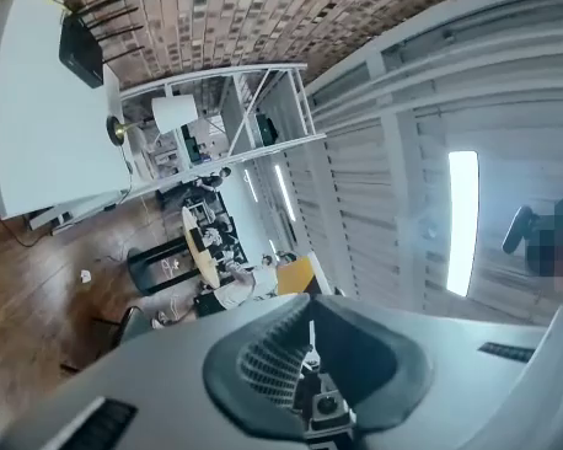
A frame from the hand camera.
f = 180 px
nearer of the spot at (x=465, y=213) and the spot at (x=435, y=232) - the spot at (x=465, y=213)
nearer of the spot at (x=138, y=204) and the spot at (x=256, y=85) - the spot at (x=256, y=85)
nearer of the spot at (x=186, y=41) and the spot at (x=148, y=226) - the spot at (x=186, y=41)
